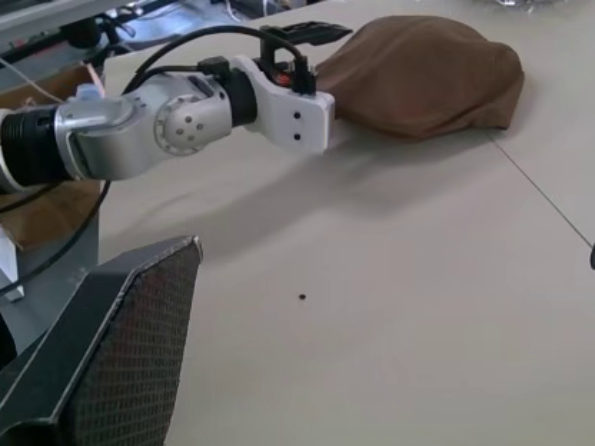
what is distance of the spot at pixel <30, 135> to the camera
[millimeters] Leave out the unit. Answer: 418
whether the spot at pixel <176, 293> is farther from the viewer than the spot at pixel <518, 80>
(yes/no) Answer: No.
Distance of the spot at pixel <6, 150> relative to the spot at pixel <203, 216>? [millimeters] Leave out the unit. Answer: 172
